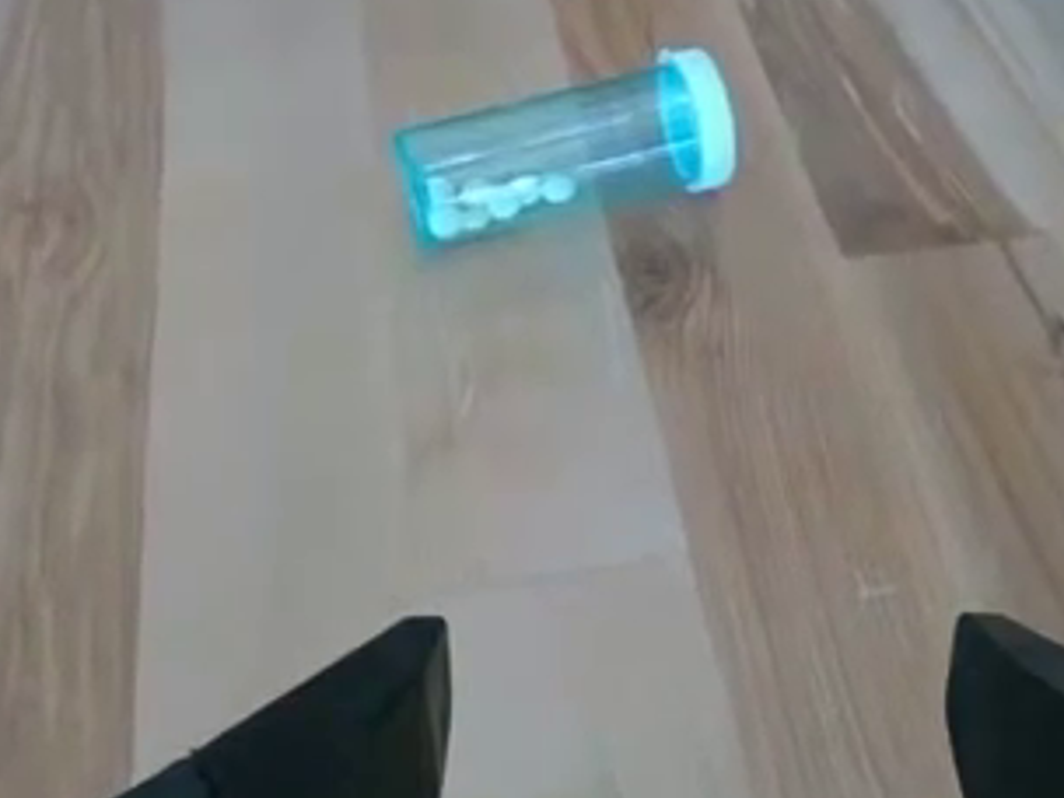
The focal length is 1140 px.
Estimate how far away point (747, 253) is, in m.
0.222
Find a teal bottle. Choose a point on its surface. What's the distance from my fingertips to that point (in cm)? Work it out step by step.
Where the fingertips would meet: pixel (711, 665), depth: about 10.9 cm
Teal bottle: pixel (554, 148), depth: about 21.8 cm
Forward = object depth - fingertip depth = 21.8 - 10.9 = 10.9 cm
Right of the fingertips: about -2.0 cm
Down from the fingertips: about -8.1 cm
Distance = sqrt(forward^2 + right^2 + down^2) = sqrt(10.9^2 + (-2.0)^2 + (-8.1)^2) = 13.7 cm
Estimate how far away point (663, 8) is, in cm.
26.6
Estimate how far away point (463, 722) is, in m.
0.168
